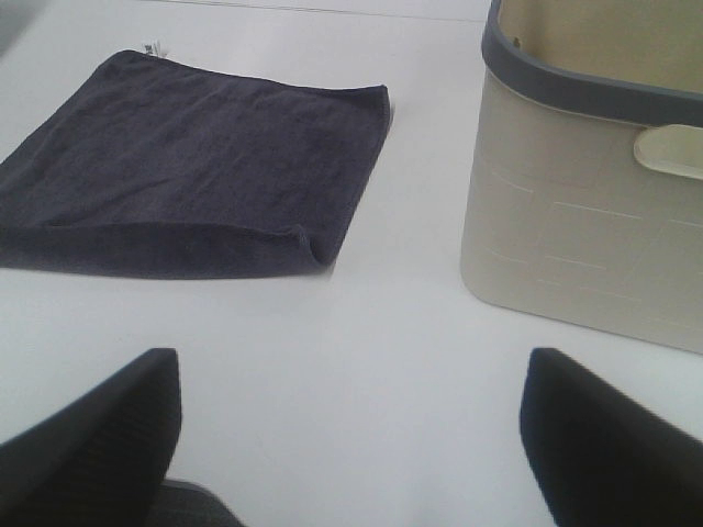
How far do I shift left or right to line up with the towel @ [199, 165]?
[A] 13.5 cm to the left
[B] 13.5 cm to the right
A
